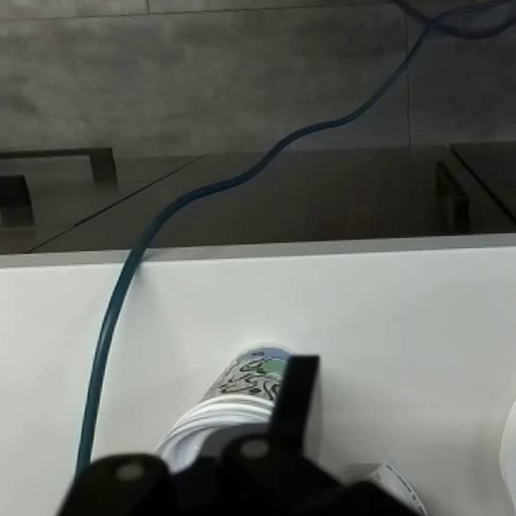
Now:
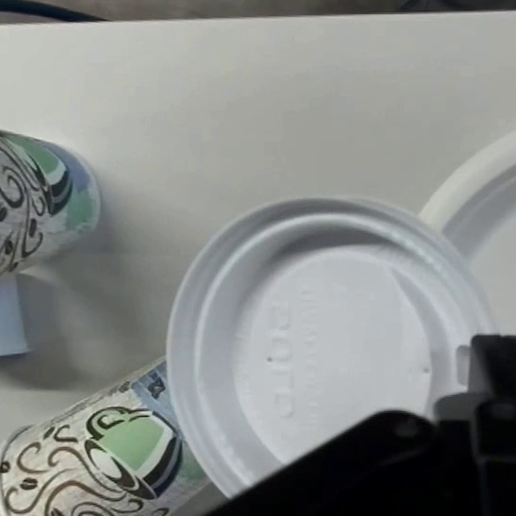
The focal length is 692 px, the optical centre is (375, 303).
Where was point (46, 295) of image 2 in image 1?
hidden
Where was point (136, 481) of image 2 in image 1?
out of view
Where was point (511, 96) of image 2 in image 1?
out of view
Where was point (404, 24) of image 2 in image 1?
[512, 253]
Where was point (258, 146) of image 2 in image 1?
[409, 335]
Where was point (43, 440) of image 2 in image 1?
out of view
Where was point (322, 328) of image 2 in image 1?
out of view
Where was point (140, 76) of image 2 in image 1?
[322, 292]
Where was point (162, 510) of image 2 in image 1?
out of view
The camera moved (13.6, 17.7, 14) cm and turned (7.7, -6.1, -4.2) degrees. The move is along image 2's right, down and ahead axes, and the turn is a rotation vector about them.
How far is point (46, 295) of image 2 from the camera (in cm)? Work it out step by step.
Match in image 1: hidden, so can't triangulate
Depth by eye ≈ 38.6 cm
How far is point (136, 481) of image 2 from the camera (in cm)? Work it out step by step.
Match in image 1: out of view, so can't triangulate
Depth by eye ≈ 31.7 cm
